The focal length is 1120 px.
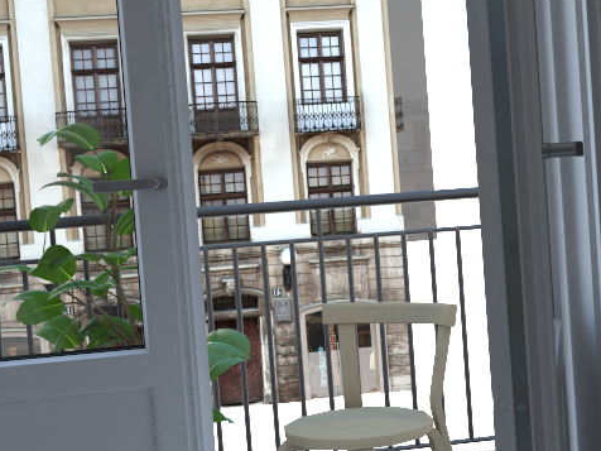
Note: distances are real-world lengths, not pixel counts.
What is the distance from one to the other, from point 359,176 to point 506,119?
2313 centimetres

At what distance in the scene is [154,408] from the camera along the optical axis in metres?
1.77

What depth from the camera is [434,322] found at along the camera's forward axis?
2.91m

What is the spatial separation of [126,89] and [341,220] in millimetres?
22740

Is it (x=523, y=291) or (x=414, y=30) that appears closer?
(x=523, y=291)

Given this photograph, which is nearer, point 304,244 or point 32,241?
point 32,241

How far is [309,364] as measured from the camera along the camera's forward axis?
24359 millimetres

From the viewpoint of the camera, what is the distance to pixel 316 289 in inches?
952

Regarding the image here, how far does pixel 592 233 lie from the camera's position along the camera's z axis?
5.58 feet

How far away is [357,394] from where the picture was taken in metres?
3.03

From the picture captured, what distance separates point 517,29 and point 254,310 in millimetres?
22911

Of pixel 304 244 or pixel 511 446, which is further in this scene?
pixel 304 244

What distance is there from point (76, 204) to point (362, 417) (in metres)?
1.34

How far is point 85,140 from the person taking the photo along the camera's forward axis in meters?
1.76

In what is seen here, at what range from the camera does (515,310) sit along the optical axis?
126 cm

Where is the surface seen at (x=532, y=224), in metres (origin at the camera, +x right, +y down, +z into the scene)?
(0.26, 0.00, 1.25)

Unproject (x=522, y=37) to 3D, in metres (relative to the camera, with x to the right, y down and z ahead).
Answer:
(0.25, -0.21, 1.24)

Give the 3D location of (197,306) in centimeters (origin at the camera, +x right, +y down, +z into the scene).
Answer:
(-16, 13, 182)

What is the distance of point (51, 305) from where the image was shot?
1.76m

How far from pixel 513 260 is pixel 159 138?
70cm

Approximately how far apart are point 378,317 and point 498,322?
1771mm

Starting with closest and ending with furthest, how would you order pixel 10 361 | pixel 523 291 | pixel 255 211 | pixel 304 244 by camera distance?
pixel 523 291, pixel 10 361, pixel 255 211, pixel 304 244

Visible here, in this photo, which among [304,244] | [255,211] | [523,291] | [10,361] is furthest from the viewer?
[304,244]
